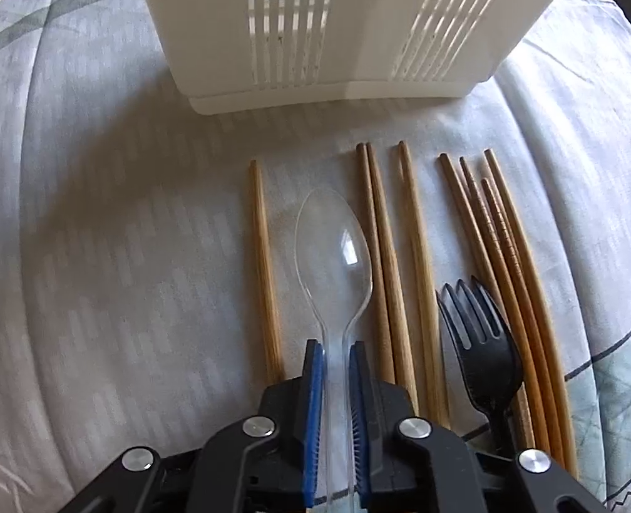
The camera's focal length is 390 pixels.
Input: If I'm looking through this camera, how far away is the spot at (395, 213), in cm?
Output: ~15.1 centimeters
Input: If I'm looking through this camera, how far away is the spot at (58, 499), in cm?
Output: ~11.2 centimeters
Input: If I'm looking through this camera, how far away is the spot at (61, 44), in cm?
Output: ~15.7 centimeters
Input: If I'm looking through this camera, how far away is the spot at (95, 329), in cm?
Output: ~13.1 centimeters
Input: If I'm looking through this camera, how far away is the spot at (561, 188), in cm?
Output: ~16.2 centimeters
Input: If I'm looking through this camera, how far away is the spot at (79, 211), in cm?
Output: ~14.0 centimeters
